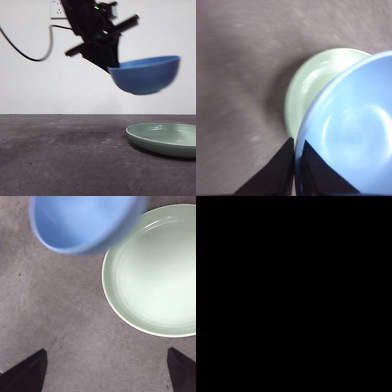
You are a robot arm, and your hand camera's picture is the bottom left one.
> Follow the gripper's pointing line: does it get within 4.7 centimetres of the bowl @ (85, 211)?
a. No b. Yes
a
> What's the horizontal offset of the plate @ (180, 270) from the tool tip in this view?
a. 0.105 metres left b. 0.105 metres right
b
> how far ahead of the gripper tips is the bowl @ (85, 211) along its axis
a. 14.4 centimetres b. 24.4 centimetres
b
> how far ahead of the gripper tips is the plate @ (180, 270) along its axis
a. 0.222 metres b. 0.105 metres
a
